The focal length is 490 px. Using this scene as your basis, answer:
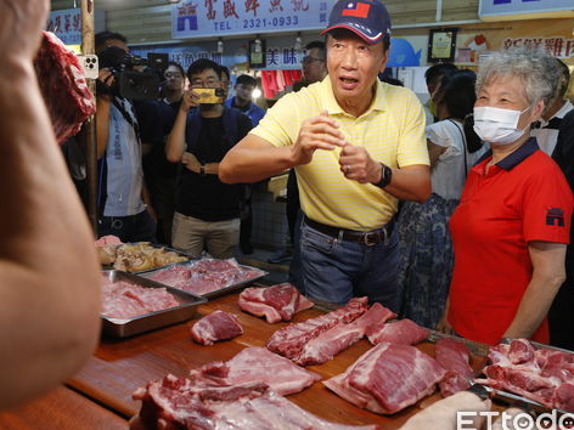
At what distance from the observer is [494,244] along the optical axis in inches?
96.9

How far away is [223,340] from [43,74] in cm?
126

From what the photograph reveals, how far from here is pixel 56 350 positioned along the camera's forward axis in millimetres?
578

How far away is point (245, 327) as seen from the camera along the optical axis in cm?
235

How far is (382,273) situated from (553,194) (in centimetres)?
115

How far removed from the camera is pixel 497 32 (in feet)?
23.0

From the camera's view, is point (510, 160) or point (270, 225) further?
point (270, 225)

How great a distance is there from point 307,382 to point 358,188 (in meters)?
1.41

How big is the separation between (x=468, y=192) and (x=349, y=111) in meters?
0.88

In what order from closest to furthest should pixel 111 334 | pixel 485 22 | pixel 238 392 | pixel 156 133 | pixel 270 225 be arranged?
pixel 238 392
pixel 111 334
pixel 156 133
pixel 485 22
pixel 270 225

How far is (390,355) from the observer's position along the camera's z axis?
1905mm

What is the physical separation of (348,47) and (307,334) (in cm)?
166

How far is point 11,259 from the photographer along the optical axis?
22.0 inches

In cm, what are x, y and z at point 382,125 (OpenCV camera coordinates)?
(59, -55, 298)

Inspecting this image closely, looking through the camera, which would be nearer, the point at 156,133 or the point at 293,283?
the point at 293,283

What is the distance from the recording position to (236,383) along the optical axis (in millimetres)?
1788

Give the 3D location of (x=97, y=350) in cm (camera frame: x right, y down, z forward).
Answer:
(-77, 56, 206)

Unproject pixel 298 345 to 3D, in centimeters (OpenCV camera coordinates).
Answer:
(5, 55, 208)

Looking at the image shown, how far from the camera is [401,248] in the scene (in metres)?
4.55

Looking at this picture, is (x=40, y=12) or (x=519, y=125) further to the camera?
(x=519, y=125)

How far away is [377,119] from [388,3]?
6183 mm

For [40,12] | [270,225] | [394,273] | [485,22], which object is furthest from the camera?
[270,225]

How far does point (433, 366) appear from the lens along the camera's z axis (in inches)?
73.6
